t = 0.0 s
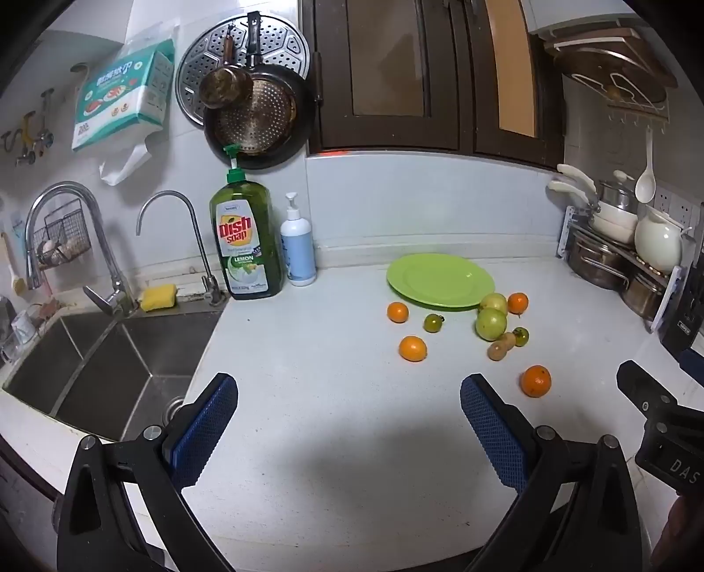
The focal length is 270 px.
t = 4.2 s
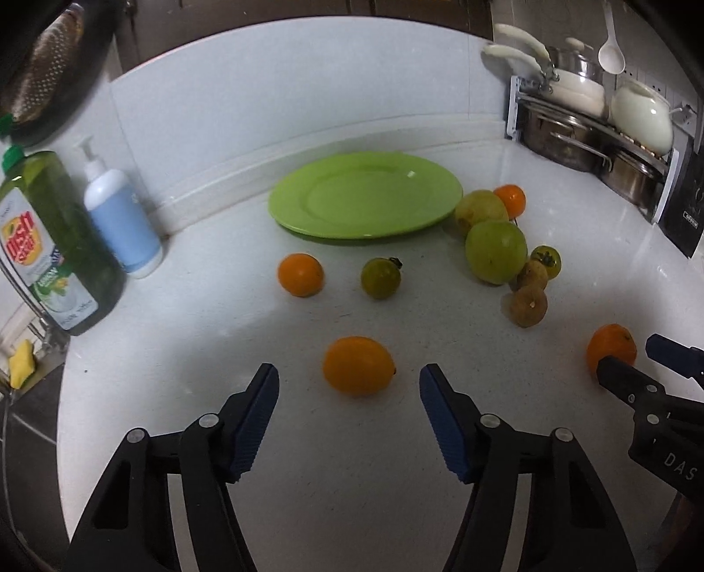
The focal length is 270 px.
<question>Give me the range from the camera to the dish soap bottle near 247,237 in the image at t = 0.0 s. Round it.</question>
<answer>44 centimeters.</answer>
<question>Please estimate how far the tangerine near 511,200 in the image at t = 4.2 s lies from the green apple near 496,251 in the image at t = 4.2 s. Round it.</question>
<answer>11 centimeters.</answer>
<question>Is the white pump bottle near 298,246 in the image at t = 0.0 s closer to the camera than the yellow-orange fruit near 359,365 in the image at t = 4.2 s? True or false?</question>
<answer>False.</answer>
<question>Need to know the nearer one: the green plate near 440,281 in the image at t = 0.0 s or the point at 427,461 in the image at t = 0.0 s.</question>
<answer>The point at 427,461 in the image at t = 0.0 s.</answer>
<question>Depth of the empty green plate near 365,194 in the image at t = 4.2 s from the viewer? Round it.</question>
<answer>30 centimeters.</answer>
